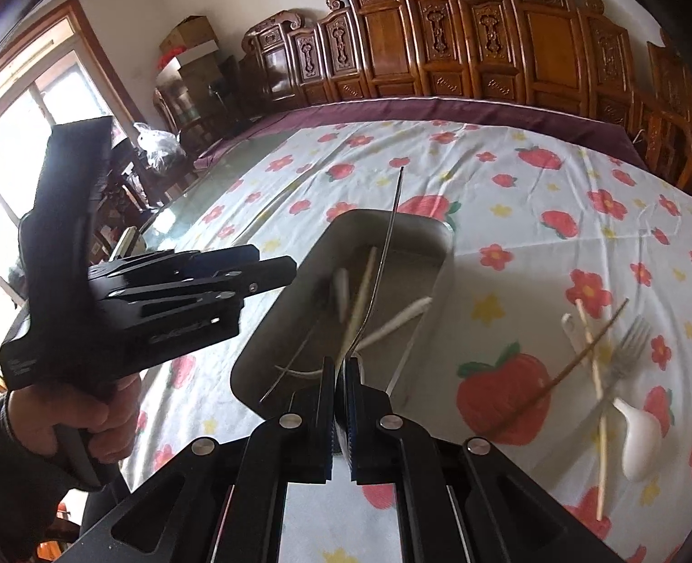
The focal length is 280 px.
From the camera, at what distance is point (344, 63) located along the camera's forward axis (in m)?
1.05

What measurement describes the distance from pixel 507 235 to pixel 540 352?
5.42 inches

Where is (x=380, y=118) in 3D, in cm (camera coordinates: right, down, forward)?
(12.4, -58.5, 87.6)

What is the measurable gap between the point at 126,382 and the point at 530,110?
1.15m

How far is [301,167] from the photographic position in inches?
20.13

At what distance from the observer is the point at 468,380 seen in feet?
0.63

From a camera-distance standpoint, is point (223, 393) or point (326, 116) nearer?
point (223, 393)

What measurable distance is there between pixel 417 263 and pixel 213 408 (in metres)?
0.26

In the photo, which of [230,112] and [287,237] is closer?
[287,237]

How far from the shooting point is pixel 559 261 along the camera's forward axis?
0.23 m

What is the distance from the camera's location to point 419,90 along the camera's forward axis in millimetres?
972

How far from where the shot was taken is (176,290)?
4.27 inches

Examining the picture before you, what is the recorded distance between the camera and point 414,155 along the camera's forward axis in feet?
1.38

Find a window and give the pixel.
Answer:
[28, 141]

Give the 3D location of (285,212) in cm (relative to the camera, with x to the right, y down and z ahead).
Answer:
(-9.3, -10.8, 42.0)

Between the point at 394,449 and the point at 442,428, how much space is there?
14.0 cm

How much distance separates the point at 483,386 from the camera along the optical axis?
0.610ft
